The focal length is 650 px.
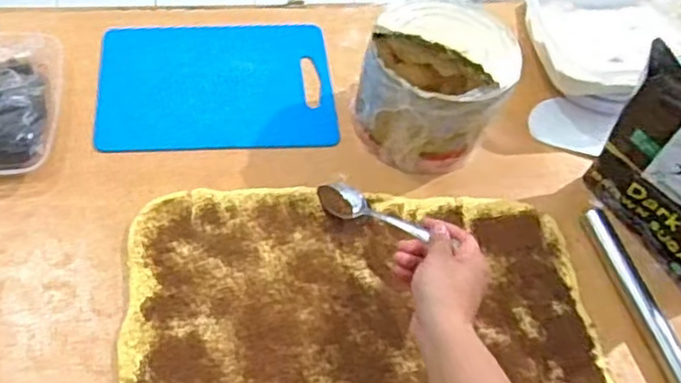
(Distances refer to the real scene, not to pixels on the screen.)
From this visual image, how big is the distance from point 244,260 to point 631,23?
1.907 ft

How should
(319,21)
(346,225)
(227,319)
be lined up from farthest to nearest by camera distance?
(319,21)
(346,225)
(227,319)

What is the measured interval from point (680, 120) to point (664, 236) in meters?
0.13

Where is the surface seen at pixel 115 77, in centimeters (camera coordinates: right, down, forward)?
(-28.7, -14.4, 78.2)

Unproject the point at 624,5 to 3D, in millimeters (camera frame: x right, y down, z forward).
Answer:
(353, -241, 903)

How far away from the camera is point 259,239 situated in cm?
69.0

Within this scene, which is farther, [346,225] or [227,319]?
[346,225]

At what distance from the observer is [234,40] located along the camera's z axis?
853mm

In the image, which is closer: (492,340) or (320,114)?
(492,340)

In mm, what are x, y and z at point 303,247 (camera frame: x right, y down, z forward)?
(-43, 58, 693)

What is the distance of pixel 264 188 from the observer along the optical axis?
0.72m

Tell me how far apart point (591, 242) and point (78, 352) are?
0.54 meters

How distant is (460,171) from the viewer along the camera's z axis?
80.6 centimetres

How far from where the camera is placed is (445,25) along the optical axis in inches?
28.06

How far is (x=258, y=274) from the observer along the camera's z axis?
670 millimetres

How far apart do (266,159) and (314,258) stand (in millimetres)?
136

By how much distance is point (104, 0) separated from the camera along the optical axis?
175.0 centimetres

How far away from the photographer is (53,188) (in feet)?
2.25

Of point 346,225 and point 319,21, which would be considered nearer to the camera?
point 346,225

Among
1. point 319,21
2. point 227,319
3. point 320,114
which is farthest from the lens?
point 319,21

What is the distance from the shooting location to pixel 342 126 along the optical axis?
2.573 feet

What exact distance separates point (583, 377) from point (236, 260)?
1.110 feet

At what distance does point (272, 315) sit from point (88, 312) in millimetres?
185
